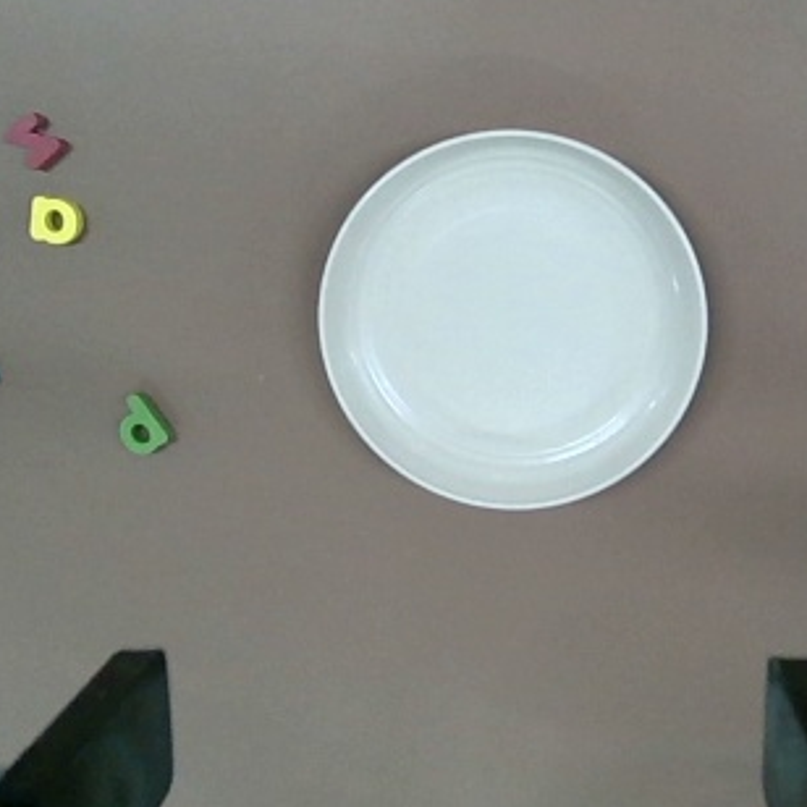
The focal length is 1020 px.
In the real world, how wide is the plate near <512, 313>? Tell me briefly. 197 mm wide.
